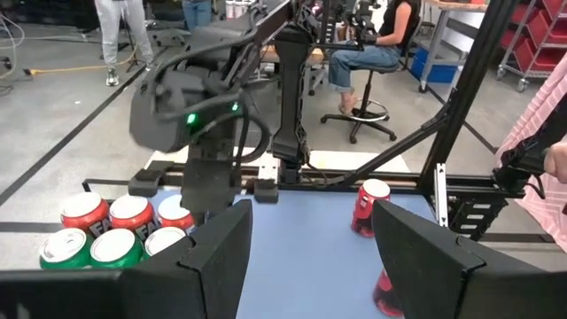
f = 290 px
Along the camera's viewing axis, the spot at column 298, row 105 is 0.63 m out.
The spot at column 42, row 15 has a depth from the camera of 4.21 m.
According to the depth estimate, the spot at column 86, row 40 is 4.20 m from the camera.
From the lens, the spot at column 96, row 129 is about 2.32 m away.
